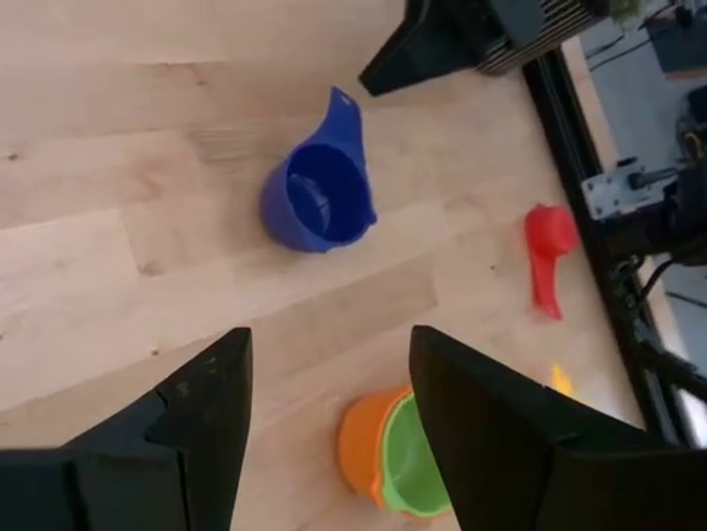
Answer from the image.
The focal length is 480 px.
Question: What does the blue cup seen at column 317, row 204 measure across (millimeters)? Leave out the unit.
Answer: 76

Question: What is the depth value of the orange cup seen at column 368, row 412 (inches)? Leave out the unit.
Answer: 13.1

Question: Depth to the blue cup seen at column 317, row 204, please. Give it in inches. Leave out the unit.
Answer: 14.6

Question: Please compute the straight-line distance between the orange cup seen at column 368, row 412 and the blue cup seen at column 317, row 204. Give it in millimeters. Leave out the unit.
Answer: 158

